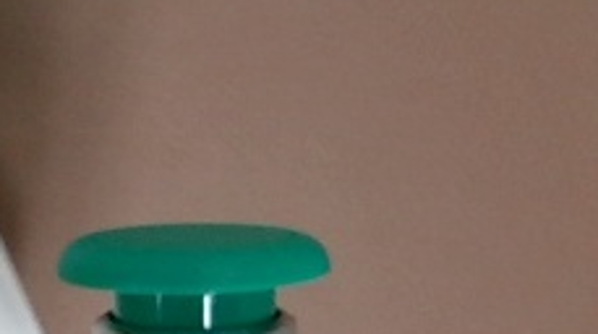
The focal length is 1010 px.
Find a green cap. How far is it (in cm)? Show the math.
Location: (189, 280)
Opposite edges: (66, 280), (312, 280)
Apparent size = 312 - 66 = 246 px
Actual size ~ 3.5 cm
Depth = focal length * actual size / apparent size = 1010 * 3.5 / 246 = 14.4 cm
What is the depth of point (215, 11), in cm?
38.2
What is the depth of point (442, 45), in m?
0.401
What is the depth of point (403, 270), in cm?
40.3
